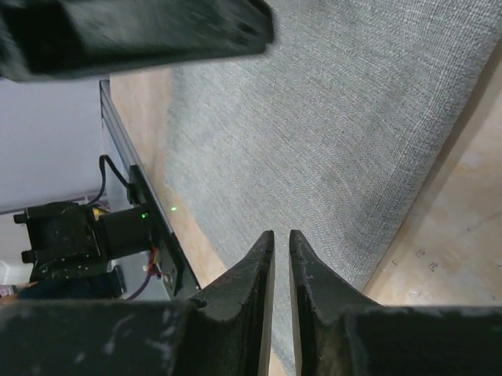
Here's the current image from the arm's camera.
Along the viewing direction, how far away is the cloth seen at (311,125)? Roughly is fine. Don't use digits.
seven inches

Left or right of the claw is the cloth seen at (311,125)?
right

